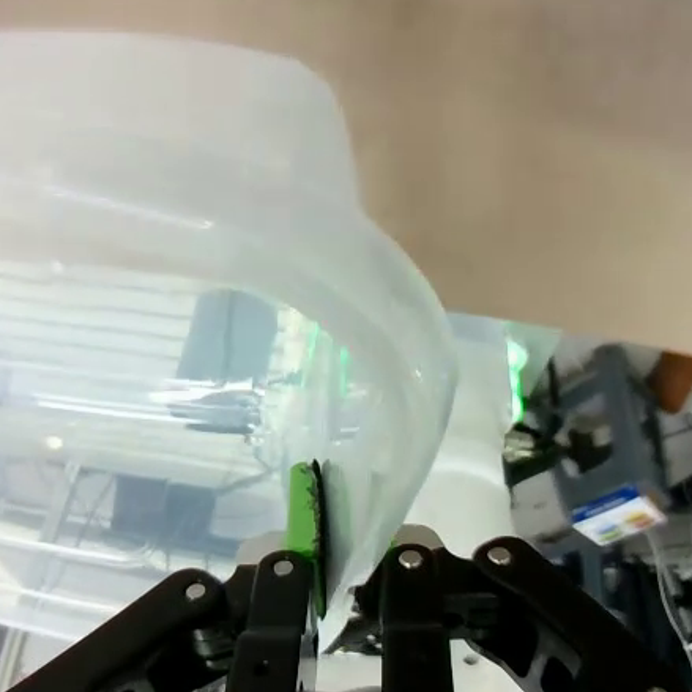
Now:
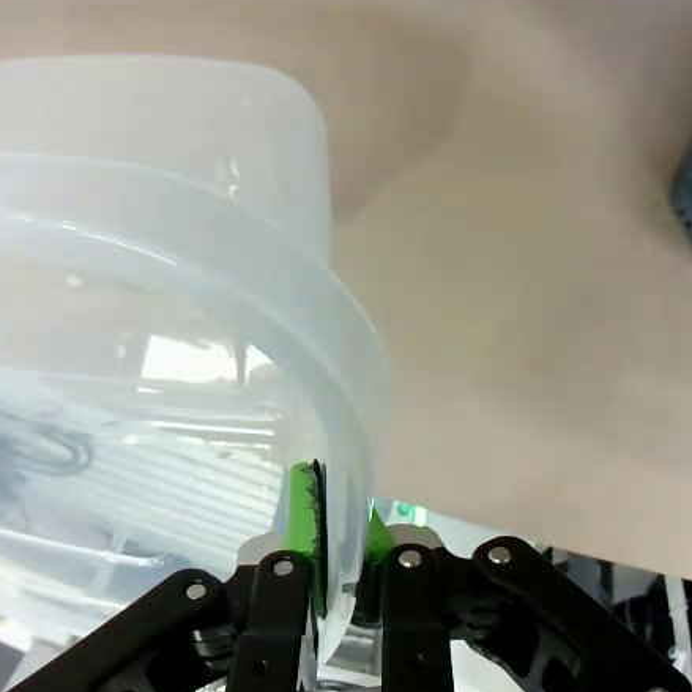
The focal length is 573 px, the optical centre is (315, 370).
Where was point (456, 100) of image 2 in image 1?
out of view
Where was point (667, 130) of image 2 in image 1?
out of view
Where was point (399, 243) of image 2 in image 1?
out of view
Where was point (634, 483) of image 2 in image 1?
[567, 168]
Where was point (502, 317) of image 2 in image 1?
out of view
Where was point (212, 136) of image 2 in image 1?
out of view
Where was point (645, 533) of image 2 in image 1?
[626, 274]
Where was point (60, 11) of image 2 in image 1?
out of view
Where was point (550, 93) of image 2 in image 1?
out of view
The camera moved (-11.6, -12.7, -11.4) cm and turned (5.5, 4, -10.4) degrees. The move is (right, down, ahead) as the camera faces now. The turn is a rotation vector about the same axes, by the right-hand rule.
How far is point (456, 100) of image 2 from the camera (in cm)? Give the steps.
Match in image 1: out of view, so can't triangulate
Depth ≈ 22.0 cm
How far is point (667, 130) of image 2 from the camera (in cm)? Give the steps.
Match in image 1: out of view, so can't triangulate
Depth ≈ 20.5 cm
